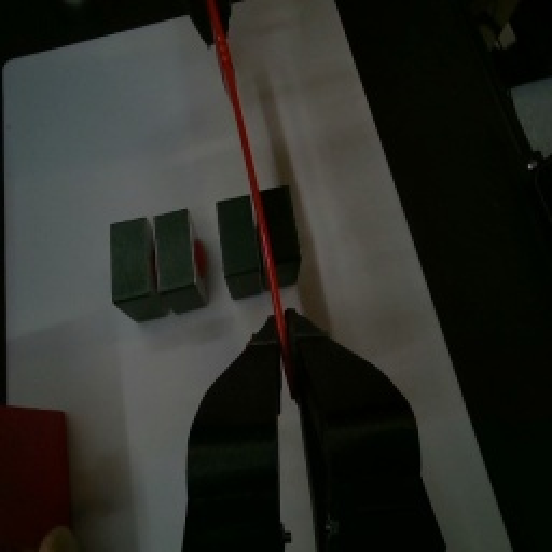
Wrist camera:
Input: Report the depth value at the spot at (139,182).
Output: 243 mm.
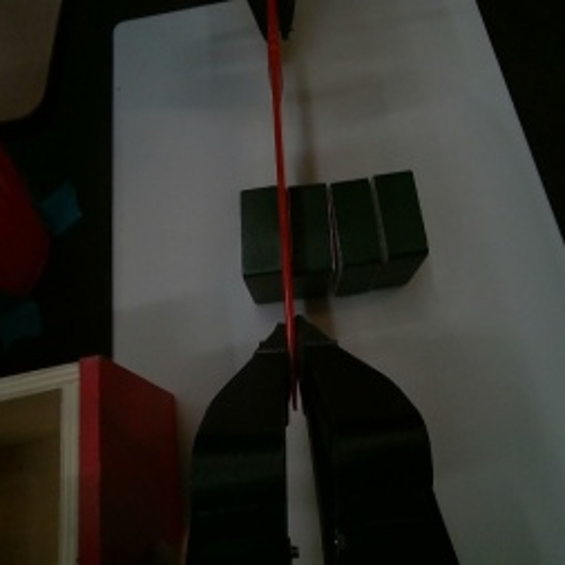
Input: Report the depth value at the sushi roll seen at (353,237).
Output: 167 mm.
